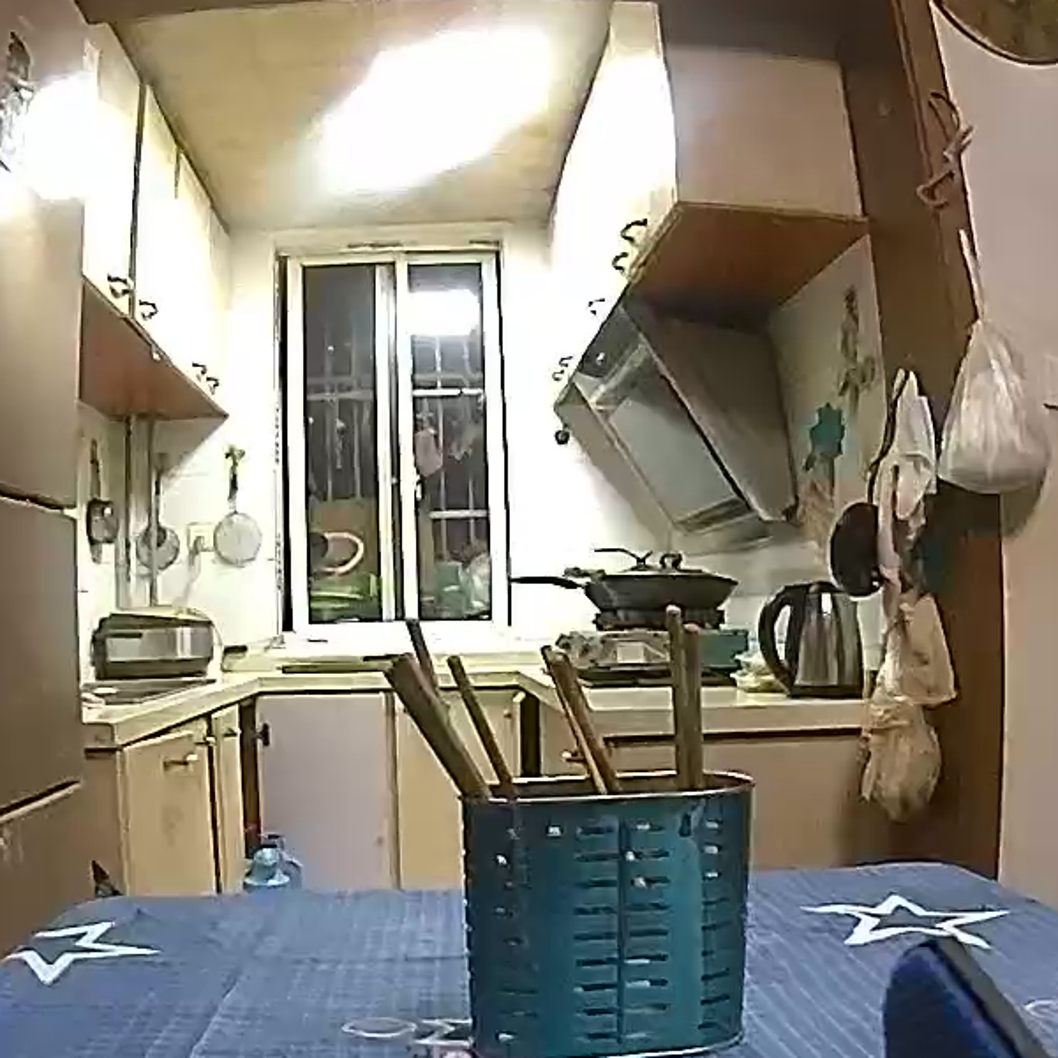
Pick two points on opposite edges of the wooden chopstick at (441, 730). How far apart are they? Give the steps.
True span ~ 8.4 cm
Edges: (395, 659), (485, 798)
Span in the image = sqrt((485 - 395)**2 + (798 - 659)**2) = 166 px
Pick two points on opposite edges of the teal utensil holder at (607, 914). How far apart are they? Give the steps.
True span ~ 14.2 cm
Edges: (469, 923), (744, 917)
Span in the image = sqrt((744 - 469)**2 + (923 - 917)**2) = 275 px
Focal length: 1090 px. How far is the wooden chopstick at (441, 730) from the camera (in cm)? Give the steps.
Depth = focal length * true span / span in the image = 1090 * 8.4 / 166 = 55.2 cm
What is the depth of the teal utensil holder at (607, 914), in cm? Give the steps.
Depth = focal length * true span / span in the image = 1090 * 14.2 / 275 = 56.3 cm
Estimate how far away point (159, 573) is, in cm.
355.5
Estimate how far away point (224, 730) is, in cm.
265.3
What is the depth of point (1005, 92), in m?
1.443
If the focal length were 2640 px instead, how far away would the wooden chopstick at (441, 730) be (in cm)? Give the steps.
Depth = focal length * true span / span in the image = 2640 * 8.4 / 166 = 133.6 cm
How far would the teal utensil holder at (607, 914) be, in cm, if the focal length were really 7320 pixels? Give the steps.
Depth = focal length * true span / span in the image = 7320 * 14.2 / 275 = 378.0 cm
